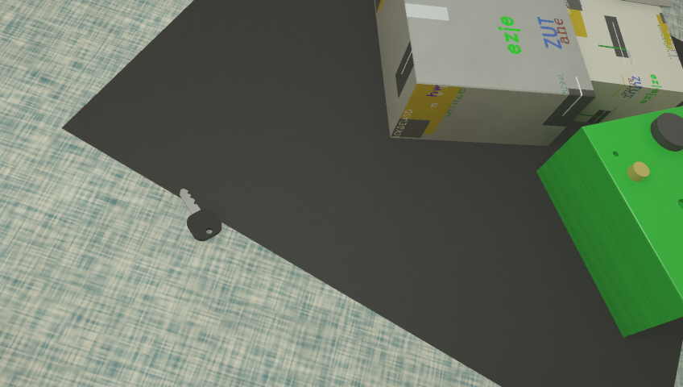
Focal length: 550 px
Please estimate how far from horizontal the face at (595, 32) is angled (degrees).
approximately 0°

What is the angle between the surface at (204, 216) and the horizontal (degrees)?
approximately 0°

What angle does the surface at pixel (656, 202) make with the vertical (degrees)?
approximately 90°

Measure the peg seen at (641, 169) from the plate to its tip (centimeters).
approximately 0.7 cm

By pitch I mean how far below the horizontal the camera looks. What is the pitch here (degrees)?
approximately 61°

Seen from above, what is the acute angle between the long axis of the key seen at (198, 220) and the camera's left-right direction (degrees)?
approximately 54°

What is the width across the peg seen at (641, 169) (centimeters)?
approximately 1.1 cm

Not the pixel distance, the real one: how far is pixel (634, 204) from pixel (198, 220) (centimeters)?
approximately 28.0 cm

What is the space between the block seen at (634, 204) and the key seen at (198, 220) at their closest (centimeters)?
approximately 24.4 cm

